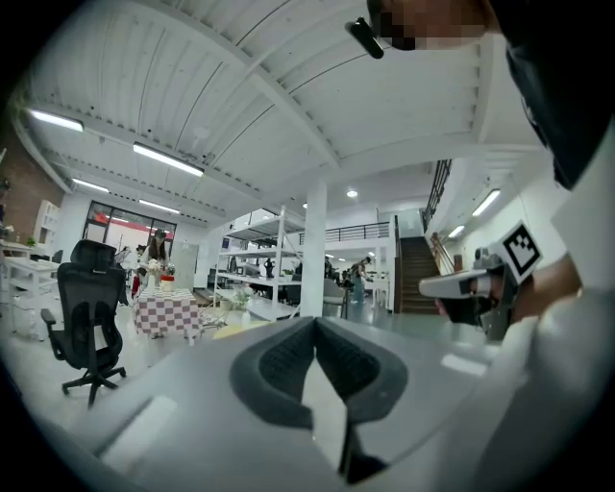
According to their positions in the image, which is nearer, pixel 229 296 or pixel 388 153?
pixel 388 153

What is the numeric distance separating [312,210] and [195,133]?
188.3cm

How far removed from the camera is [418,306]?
274.5 cm

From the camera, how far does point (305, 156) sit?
6.769 feet

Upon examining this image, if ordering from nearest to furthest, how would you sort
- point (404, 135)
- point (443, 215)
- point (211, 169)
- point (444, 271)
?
point (404, 135), point (211, 169), point (443, 215), point (444, 271)

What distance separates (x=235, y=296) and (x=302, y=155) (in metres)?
2.13

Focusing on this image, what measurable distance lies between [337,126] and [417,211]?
7.90 metres

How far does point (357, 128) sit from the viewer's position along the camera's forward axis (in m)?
1.49

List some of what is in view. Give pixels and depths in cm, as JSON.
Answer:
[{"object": "white pillar", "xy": [314, 253], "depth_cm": 201.1}]

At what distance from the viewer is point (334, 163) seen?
1932 millimetres

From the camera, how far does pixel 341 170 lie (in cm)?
204.0

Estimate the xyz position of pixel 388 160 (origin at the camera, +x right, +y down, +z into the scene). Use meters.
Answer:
(1.074, -1.156, 1.684)

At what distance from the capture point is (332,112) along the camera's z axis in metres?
1.31

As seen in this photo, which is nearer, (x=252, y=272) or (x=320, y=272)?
(x=320, y=272)

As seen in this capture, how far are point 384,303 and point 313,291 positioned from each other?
2.90 metres

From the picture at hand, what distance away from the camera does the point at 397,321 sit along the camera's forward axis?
7.706 feet

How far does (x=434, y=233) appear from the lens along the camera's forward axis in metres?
4.15

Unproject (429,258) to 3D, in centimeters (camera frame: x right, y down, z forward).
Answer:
(426.9, 47.1, 435.4)
